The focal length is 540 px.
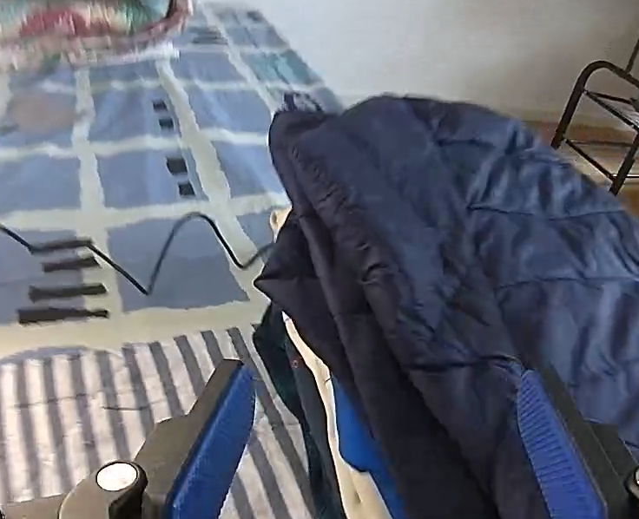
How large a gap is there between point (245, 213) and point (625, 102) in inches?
69.12

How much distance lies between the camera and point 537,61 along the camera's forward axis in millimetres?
1672

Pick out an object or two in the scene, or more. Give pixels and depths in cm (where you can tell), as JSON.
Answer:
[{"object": "blue checked blanket", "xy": [53, 174], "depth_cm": 59.2}, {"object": "navy puffer jacket", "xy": [513, 296]}]

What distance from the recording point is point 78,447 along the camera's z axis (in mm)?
339

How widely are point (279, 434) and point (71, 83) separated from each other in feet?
2.312

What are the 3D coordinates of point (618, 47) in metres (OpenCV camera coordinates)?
(1.152, -0.835, 1.742)

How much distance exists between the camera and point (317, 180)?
0.284 m

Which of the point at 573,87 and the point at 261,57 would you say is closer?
the point at 261,57

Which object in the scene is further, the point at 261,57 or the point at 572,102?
the point at 572,102

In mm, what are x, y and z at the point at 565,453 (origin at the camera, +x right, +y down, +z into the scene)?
(42, 34, 81)

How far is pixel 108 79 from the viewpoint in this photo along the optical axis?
0.824 metres

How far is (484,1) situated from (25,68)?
51.27 inches

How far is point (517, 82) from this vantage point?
1706mm

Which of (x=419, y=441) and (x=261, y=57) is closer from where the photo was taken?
(x=419, y=441)

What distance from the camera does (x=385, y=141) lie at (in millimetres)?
312

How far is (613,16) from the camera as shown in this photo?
1.635 meters

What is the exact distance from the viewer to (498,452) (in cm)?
20.8

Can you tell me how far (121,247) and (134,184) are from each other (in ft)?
0.398
